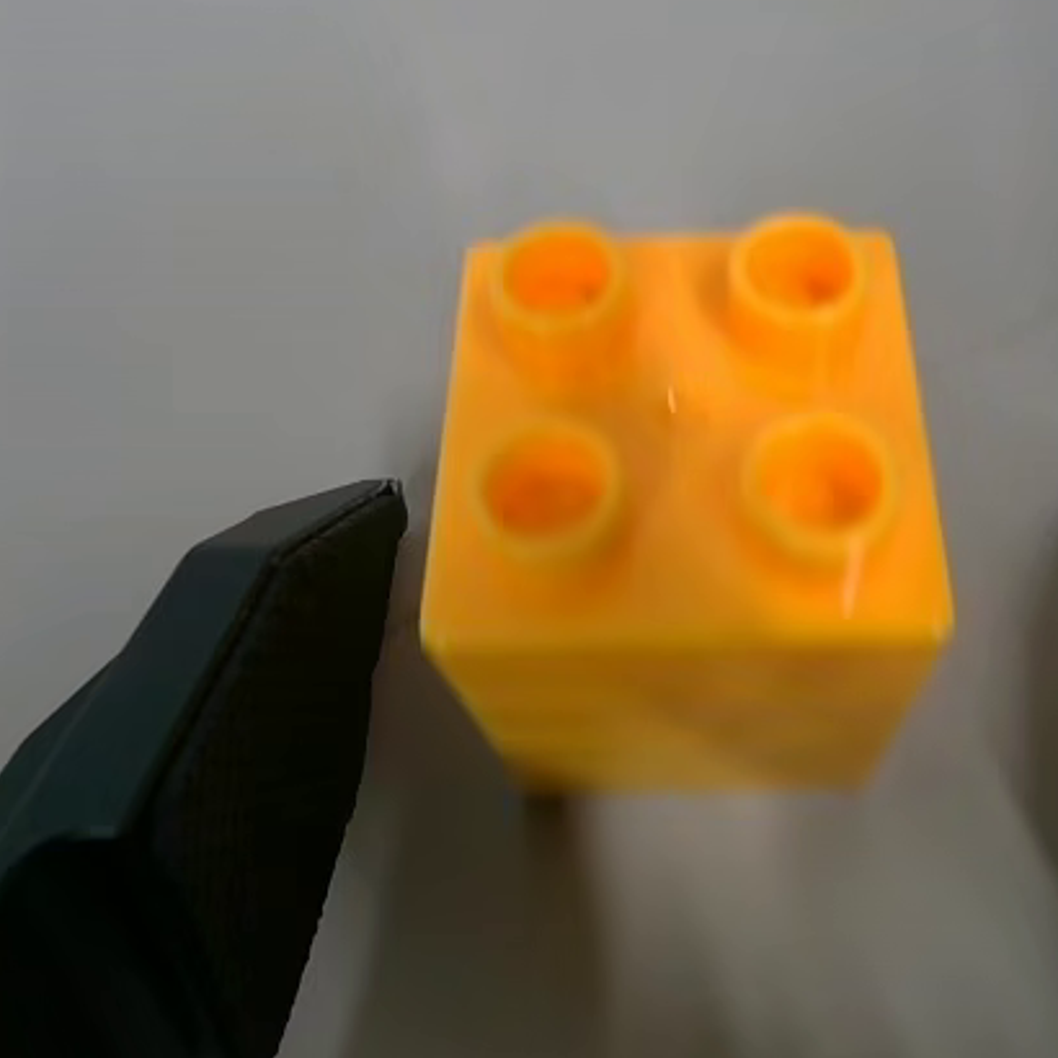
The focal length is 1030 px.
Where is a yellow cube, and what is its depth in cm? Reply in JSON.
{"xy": [687, 589], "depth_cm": 6.5}
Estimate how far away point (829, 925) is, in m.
0.085
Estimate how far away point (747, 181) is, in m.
0.124
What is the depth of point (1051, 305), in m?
0.116
